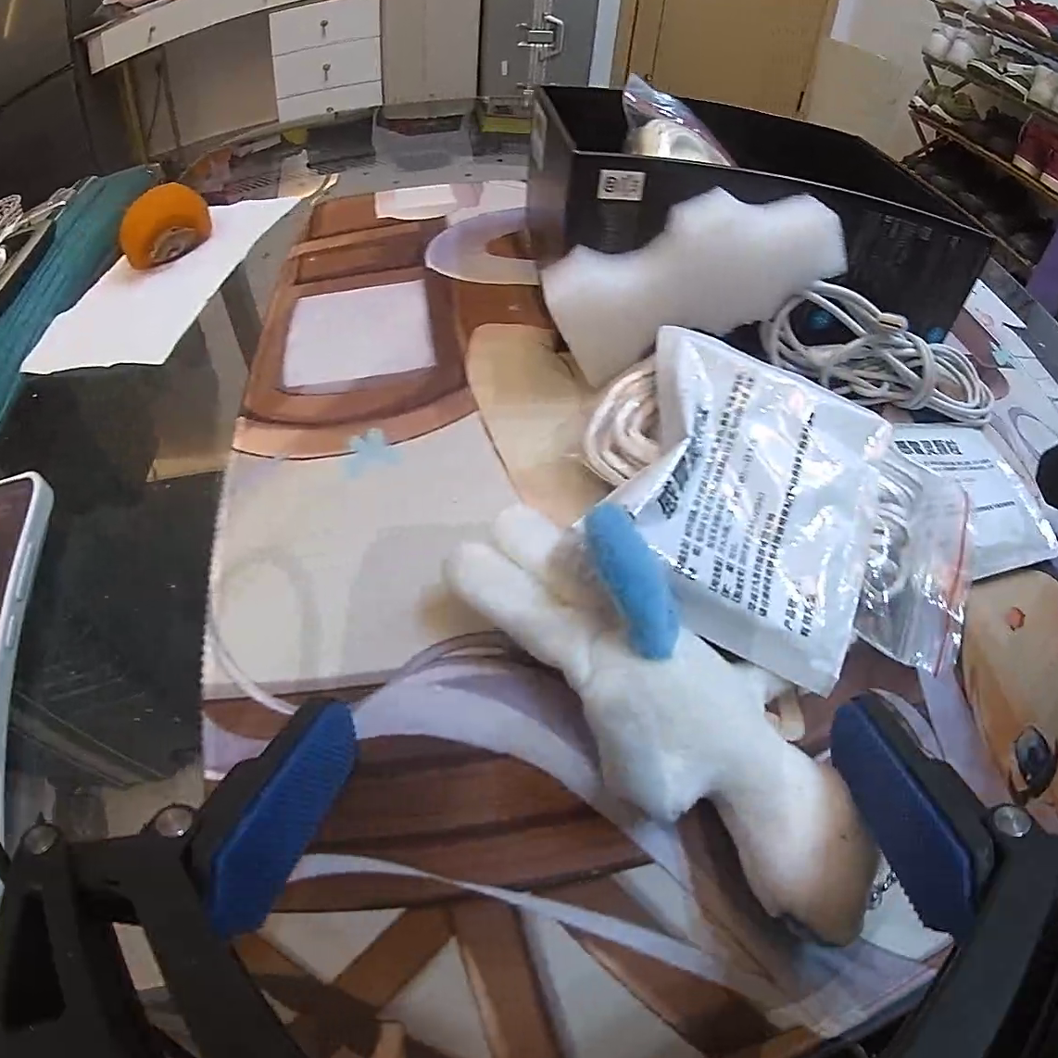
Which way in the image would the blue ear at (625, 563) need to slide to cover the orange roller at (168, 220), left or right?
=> left
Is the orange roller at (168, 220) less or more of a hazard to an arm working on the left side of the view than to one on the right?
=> more
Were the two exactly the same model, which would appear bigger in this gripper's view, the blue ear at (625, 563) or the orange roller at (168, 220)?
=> the blue ear
